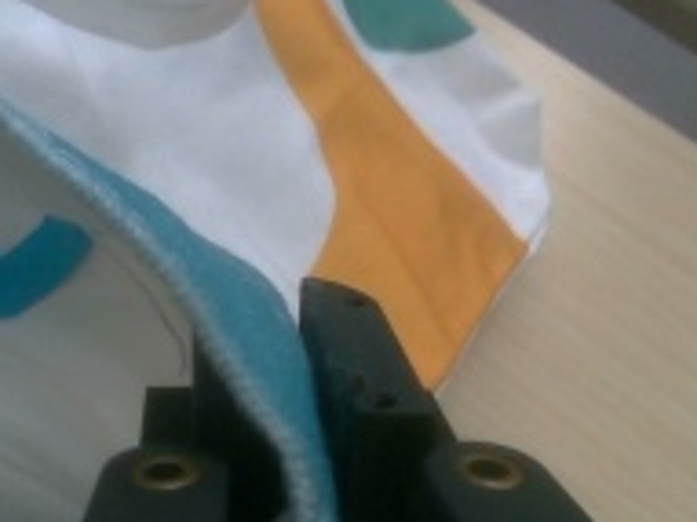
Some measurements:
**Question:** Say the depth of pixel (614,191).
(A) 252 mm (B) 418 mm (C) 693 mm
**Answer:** (B)

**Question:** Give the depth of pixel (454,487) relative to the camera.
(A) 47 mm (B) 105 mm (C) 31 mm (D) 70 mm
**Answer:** (D)

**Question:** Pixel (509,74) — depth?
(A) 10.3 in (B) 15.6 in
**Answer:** (B)

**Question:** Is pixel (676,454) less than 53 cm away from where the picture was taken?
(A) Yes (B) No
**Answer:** (A)

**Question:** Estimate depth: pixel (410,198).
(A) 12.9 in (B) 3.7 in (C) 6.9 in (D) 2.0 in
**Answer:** (A)

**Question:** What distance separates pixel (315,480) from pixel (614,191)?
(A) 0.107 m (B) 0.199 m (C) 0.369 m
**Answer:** (C)

